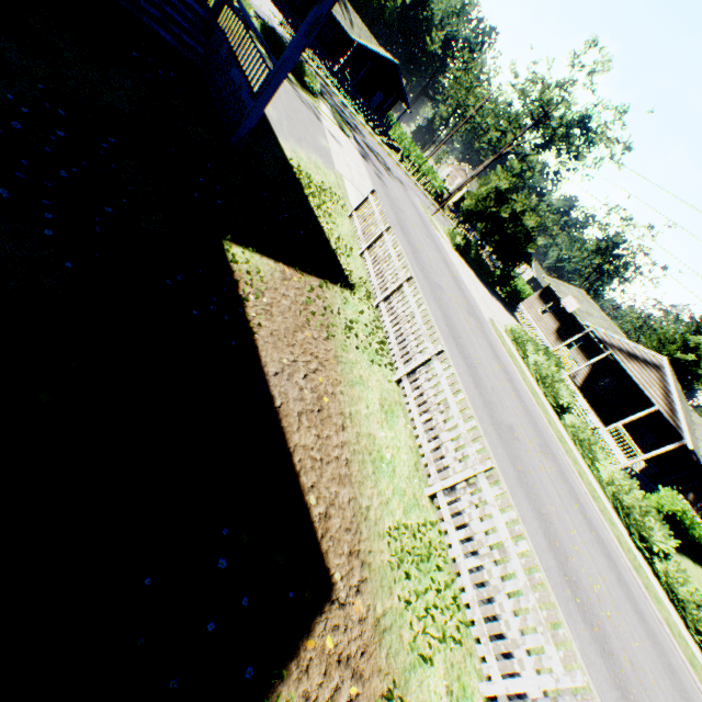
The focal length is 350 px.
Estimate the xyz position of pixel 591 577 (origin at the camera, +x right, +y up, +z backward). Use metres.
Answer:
(6.60, -6.21, -9.62)

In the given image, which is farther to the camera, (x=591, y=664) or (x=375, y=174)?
(x=375, y=174)

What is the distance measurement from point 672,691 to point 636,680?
2662 mm

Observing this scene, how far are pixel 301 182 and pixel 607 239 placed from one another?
227ft

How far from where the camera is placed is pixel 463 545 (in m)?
5.40

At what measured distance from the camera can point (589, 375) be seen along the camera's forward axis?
31.6 meters

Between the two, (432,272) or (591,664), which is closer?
(591,664)

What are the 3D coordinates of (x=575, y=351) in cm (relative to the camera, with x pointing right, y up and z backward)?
(2131, -5, -3334)

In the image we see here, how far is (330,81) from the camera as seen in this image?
120 feet

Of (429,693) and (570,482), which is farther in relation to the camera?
(570,482)

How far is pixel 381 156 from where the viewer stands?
1280 inches

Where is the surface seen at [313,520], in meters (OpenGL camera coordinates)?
(-0.44, -1.99, -4.12)

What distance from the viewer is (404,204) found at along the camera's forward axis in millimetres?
25141

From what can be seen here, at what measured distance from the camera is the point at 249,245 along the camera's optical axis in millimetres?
6637

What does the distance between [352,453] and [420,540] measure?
1.65 meters

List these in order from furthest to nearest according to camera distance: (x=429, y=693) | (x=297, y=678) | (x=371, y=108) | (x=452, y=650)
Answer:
(x=371, y=108) → (x=452, y=650) → (x=429, y=693) → (x=297, y=678)

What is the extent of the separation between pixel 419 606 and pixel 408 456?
7.61 ft

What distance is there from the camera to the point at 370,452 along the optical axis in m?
5.66

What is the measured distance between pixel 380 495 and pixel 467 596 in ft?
6.11

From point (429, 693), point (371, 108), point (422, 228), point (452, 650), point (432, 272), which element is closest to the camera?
point (429, 693)

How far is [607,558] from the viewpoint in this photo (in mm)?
11641

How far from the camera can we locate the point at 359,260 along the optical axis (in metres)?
10.8

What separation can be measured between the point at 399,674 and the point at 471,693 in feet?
4.37
